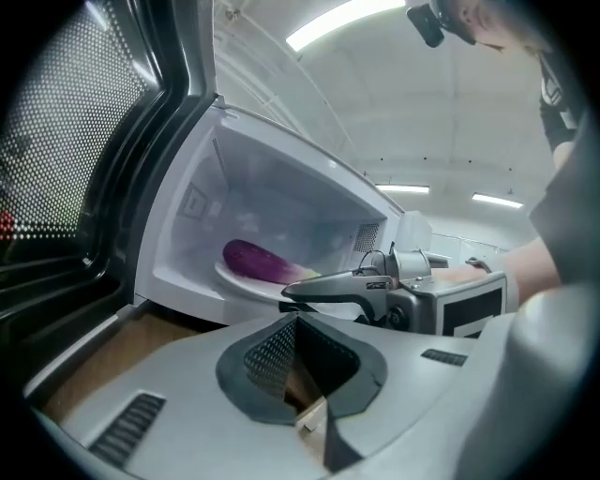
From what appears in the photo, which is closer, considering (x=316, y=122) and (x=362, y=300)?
(x=362, y=300)

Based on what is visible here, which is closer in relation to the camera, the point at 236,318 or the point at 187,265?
the point at 236,318

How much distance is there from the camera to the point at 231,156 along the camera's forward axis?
0.573 feet

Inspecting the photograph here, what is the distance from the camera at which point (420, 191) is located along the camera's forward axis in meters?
2.42

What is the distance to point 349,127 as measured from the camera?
2.53m

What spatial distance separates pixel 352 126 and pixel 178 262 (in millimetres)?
3664

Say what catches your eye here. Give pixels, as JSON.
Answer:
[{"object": "eggplant", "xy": [255, 261]}, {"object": "white plate", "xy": [238, 278]}]

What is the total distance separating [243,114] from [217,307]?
0.22 m

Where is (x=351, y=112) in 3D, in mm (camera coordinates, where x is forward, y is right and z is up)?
(2195, 1025, 2574)

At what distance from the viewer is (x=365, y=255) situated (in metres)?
0.23

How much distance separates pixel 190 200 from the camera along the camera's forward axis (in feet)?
0.65

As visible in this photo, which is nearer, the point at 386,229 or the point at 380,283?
the point at 380,283

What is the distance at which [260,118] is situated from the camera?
0.430 feet

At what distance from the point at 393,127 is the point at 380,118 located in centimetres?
32.9

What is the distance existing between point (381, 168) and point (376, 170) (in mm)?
153

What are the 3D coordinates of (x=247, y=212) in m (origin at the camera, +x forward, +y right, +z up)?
(0.382, -0.148, 0.078)

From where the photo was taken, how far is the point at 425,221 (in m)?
0.21

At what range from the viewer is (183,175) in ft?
0.38
